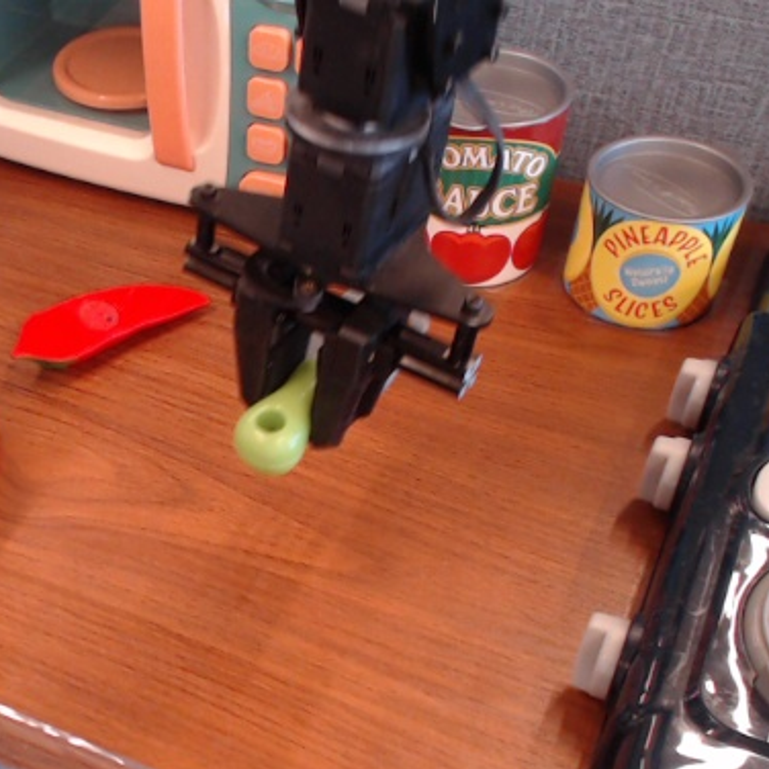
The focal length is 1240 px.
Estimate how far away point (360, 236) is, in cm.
34.5
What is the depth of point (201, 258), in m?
0.394
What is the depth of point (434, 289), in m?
0.354
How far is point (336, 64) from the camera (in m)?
0.317
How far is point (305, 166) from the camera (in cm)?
34.1
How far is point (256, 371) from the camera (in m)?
0.397
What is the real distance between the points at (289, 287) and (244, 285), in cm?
1.4
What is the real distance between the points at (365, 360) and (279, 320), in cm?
3.5
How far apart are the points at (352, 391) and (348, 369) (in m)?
0.008
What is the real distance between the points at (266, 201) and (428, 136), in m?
0.055
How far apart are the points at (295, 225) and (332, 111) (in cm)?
3.9
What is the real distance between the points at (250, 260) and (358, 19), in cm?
9.2
